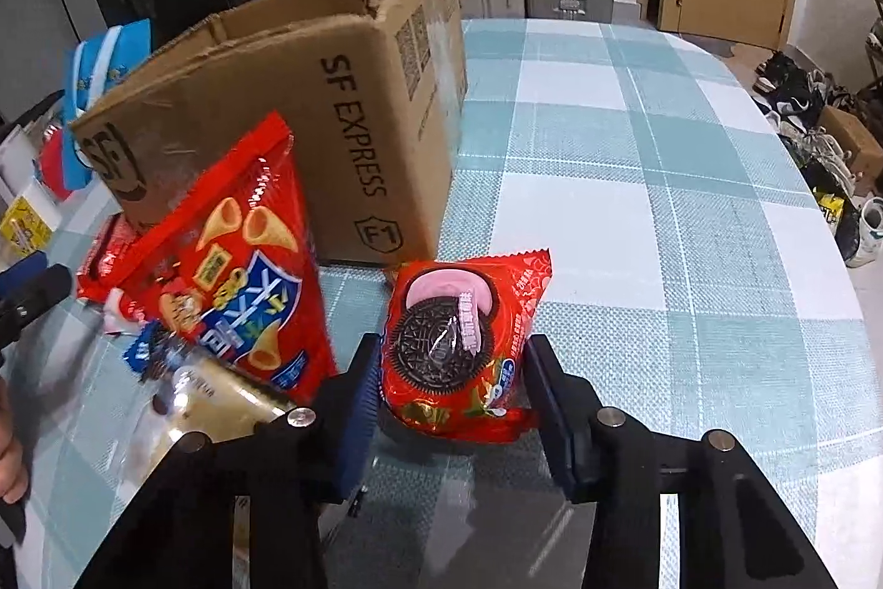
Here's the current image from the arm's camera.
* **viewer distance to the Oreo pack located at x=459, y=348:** 4.3 inches
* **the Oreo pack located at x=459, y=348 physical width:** 1.7 inches
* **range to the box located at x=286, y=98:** 4.4 inches
